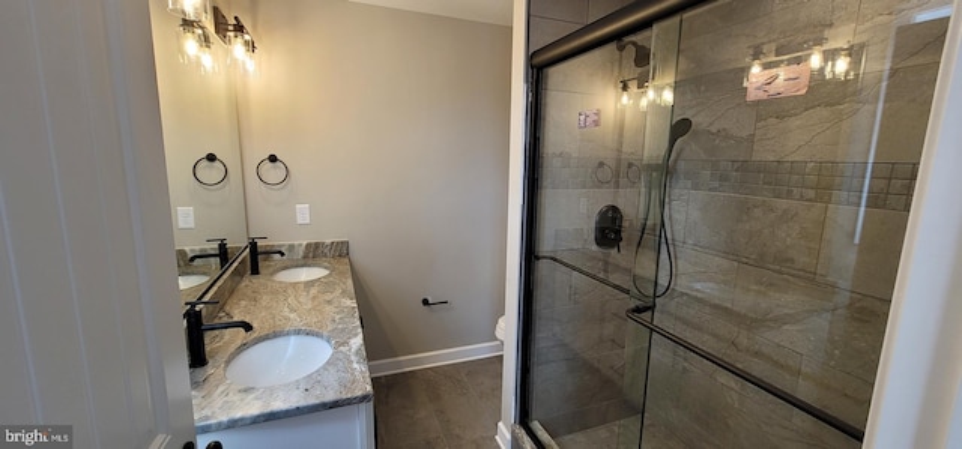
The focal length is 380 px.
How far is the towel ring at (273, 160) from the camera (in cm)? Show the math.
Endpoints: (260, 160), (284, 183)
Physical size ≈ 20.1 cm
Size in pixels = sqrt((284 - 260)^2 + (183 - 160)^2) = 33 px
Distance = focal length * physical size / size in pixels = 380 * 20.1 / 33 = 231.5 cm
